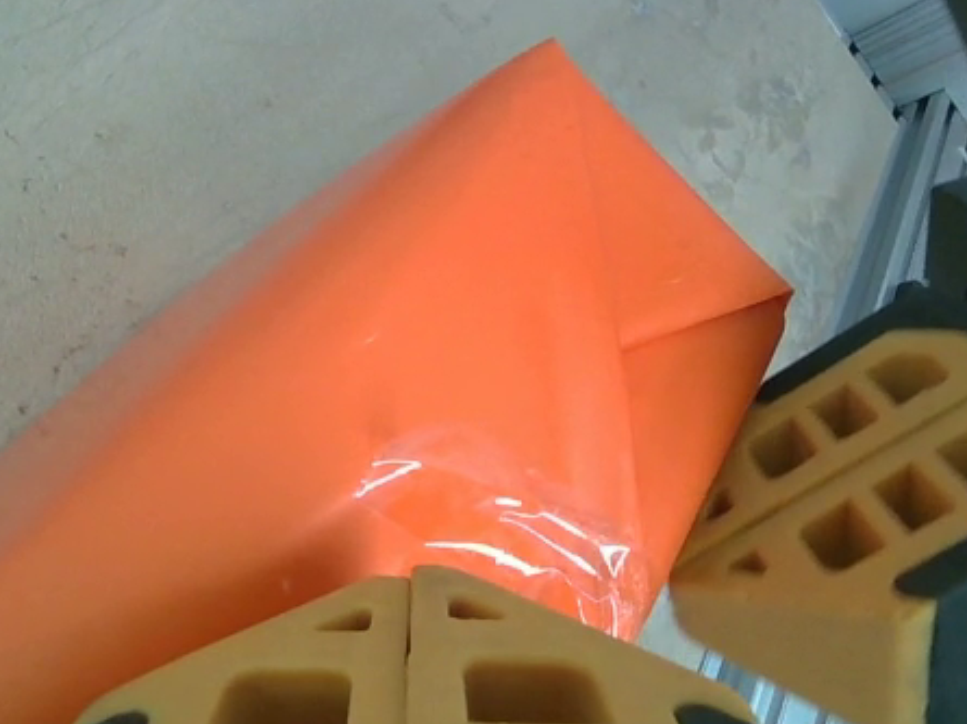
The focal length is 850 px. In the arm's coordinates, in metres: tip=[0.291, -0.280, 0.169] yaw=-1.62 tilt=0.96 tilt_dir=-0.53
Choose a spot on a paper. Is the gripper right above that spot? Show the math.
Paper: at (368, 412)
Going straight down, the gripper lands at: (72, 605)
Offset right in the image ≈ -0.004 m
Offset up in the image ≈ 0.022 m
Image right, in the arm's axes = (cos(yaw), sin(yaw)) = (cos(-1.62), sin(-1.62)) = (-0.049, -0.999)
Image up, in the arm's axes = (-sin(yaw), cos(yaw)) = (0.999, -0.049)
Move = offset right · image right + offset up · image up = -0.004 · (-0.049, -0.999) + 0.022 · (0.999, -0.049) = (0.022, 0.003) m
Goal = tip + move = (0.291, -0.280) + (0.022, 0.003) = (0.313, -0.277) m
Distance to move = √(0.022² + 0.003²) = 0.022 m
Lined up (within 0.02 m)? 0.022 ≥ 0.02, so no
